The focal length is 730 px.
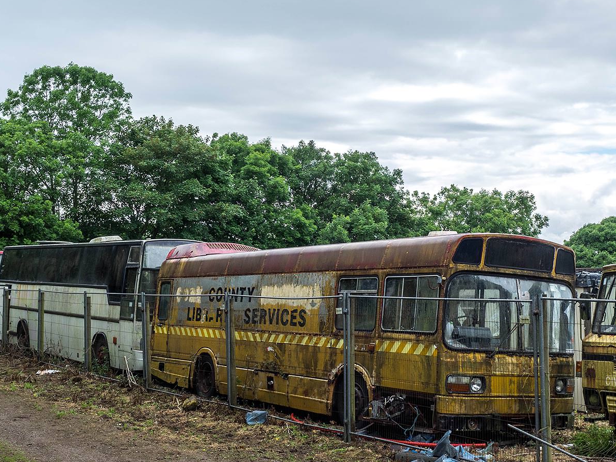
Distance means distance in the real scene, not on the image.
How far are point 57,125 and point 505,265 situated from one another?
135 feet

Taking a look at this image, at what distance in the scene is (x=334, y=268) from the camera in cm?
1152

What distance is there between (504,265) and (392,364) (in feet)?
6.61

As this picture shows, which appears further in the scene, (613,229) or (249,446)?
(613,229)

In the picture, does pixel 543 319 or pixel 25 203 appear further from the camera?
pixel 25 203

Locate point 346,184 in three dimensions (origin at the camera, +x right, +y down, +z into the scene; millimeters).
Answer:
(2315, -2766, 43750)

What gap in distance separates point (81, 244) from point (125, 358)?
4.34 meters

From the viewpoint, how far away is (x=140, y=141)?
3565cm

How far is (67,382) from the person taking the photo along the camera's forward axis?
16185 mm

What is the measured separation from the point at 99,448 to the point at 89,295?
8601mm

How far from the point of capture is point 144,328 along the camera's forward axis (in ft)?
49.2

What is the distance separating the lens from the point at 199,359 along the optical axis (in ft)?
47.3

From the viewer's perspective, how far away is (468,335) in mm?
9051

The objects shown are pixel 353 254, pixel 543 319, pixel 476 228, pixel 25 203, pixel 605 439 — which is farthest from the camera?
pixel 476 228

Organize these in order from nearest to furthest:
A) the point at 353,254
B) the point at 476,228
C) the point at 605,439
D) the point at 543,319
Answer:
the point at 543,319 < the point at 605,439 < the point at 353,254 < the point at 476,228

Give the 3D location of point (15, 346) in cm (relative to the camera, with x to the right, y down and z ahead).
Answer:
(-815, 325, 2108)

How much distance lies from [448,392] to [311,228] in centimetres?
2762

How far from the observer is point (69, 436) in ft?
34.4

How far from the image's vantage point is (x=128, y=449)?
379 inches

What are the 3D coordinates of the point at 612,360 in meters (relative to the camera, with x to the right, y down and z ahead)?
(3.70, 1.57, 8.64)

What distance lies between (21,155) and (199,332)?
76.3 feet

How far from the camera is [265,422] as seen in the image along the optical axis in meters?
11.2

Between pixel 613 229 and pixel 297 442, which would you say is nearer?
pixel 297 442
